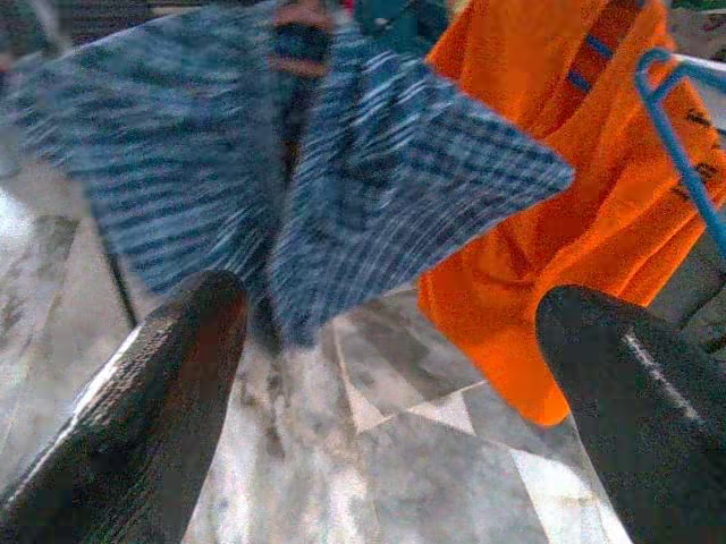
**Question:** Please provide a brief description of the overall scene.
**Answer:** Two pieces of fabric, one patterned in blue and one plain orange, hang above a grey and white tiled floor. Two dark gripper fingers extend into view from the lower corners. The image is somewhat blurred, particularly around the fabric on the left.

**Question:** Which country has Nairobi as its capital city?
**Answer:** Nairobi is the capital city of Kenya.

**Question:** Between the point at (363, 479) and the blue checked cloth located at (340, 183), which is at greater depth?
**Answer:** It would be the point at (363, 479).

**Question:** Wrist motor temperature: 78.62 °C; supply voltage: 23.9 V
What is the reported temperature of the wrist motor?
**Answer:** 78.62 °C

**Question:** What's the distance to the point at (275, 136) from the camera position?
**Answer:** Roughly 12.3 inches.

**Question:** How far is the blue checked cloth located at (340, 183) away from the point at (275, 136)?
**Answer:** They're about 2.2 inches apart.

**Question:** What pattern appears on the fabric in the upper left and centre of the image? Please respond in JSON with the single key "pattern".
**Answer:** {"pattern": "checked"}

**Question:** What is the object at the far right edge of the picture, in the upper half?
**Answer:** A blue plastic hanger-like object

